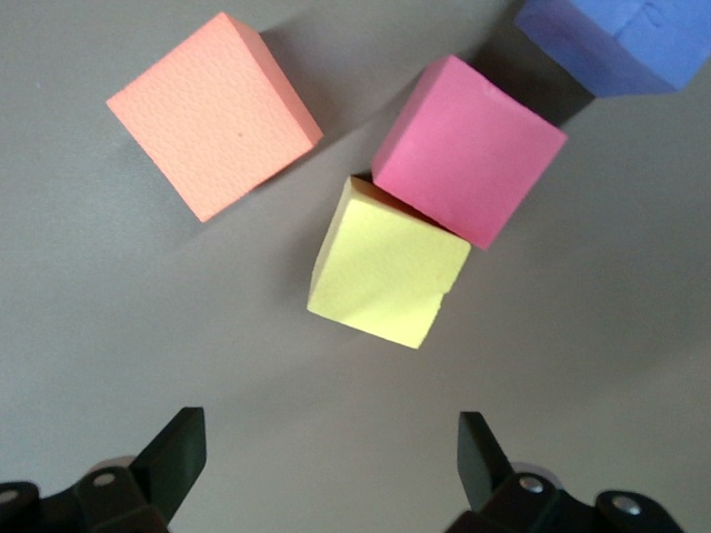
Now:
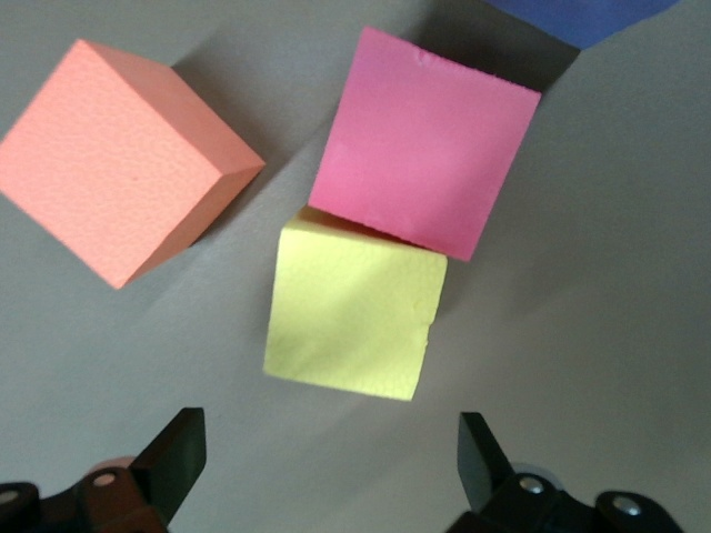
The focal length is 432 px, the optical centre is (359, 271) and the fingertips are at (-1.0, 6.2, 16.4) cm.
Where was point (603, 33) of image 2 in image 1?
[616, 92]
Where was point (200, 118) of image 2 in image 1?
[286, 88]
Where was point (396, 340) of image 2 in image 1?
[417, 301]
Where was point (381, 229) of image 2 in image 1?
[426, 213]
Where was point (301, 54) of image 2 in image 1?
[374, 48]
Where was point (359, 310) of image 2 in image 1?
[395, 273]
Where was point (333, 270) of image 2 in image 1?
[382, 238]
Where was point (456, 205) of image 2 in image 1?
[486, 206]
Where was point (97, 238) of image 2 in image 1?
[195, 176]
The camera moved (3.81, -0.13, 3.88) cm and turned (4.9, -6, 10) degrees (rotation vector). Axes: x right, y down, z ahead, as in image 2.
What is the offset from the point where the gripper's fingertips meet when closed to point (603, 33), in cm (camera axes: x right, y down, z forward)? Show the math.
Same point in image 1: (616, 92)
Lens distortion: small
With the camera's turn undone = (616, 92) rotated by (-4.9, 6, -10) degrees = (636, 77)
Parallax in y = 77 - 33 = 44 px
Pixels from centre = 77 - 271 = -194 px
Depth = (focal length × move down - pixels from centre × move ahead) / parallax = (432 × (-0.13) - (-194) × 3.88) / 44 = (-56.16 - (-752.72)) / 44 = 696.56 / 44 = 15.8 cm
Right of the camera ≈ 9.1 cm
Down from the camera ≈ -8.8 cm
Offset = (right, down, depth) - fingertips = (9.1, -8.8, 15.8) - (-1.0, 6.2, 16.4) = (10.1, -15.0, -0.6) cm
Between the fingers? no
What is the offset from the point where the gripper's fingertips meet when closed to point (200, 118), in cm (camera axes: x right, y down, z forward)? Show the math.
Same point in image 1: (286, 88)
Lens distortion: small
With the camera's turn undone = (286, 88) rotated by (-4.9, 6, -10) degrees = (307, 143)
Parallax in x = 307 - 200 = 107 px
Pixels from centre = 307 - 359 = -52 px
Depth = (focal length × move right - pixels from centre × move ahead) / parallax = (432 × 3.81 - (-52) × 3.88) / 107 = (1645.92 - (-201.76)) / 107 = 1847.68 / 107 = 17.3 cm
Right of the camera = (x - centre x) × depth / focal length = (200 - 359) × 17.3 / 432 = -6.4 cm
Down from the camera = (y - centre y) × depth / focal length = (118 - 271) × 17.3 / 432 = -6.1 cm
Offset = (right, down, depth) - fingertips = (-6.4, -6.1, 17.3) - (-1.0, 6.2, 16.4) = (-5.4, -12.3, 0.9) cm
Between the fingers? no
